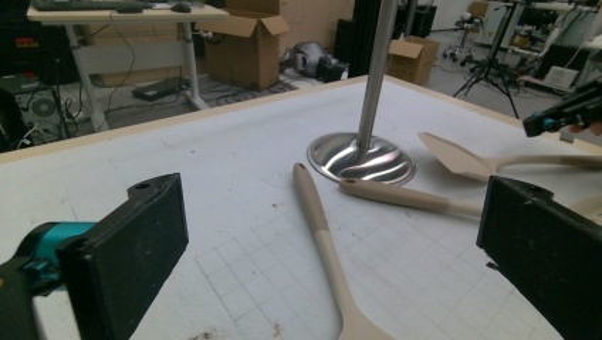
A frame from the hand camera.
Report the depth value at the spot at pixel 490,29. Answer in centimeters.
Roughly 343.9 centimeters.

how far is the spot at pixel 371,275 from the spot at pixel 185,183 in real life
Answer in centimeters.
The distance is about 22.8 centimeters.

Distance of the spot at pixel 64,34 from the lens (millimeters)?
That's 2020 millimeters.

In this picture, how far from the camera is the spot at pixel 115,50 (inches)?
65.7 inches from the camera.

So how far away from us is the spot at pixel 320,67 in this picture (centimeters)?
Roughly 255.9 centimeters from the viewpoint.

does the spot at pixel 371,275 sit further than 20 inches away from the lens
no

